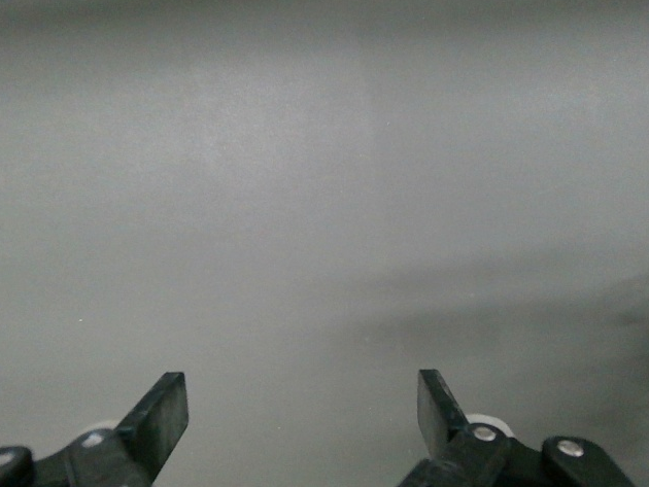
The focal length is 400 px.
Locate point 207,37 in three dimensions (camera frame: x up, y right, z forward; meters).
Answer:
(0.259, -0.147, 0.502)

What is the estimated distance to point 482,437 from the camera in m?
0.103

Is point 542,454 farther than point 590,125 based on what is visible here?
No

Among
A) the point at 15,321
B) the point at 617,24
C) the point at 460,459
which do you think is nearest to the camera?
the point at 460,459

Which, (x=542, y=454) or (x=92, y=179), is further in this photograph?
(x=92, y=179)

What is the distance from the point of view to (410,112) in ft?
1.674

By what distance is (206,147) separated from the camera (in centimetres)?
51.9

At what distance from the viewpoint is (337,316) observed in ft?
1.796

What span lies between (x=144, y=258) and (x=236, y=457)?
1.034 feet

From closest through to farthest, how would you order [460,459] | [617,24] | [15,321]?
[460,459] → [617,24] → [15,321]

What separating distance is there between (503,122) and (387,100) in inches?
5.97

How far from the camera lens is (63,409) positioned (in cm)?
57.1

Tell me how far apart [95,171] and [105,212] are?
0.055 m

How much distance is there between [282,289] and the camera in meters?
0.543

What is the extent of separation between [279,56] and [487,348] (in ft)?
1.572

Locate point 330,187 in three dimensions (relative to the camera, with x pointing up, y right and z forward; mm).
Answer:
(73, 8, 524)

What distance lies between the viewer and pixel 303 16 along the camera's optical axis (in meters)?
0.497

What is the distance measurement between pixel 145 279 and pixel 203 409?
0.663 ft

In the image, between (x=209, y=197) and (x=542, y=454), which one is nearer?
(x=542, y=454)

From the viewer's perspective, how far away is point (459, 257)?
53.4 centimetres

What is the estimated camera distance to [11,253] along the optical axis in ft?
1.775

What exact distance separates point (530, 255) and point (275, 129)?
0.378 metres

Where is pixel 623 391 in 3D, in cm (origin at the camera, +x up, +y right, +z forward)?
(-21.1, 42.6, 55.7)
